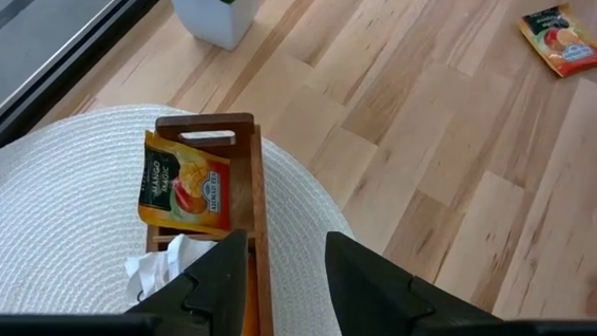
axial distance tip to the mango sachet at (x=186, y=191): 0.13 m.
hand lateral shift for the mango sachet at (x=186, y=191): 0.07 m left.
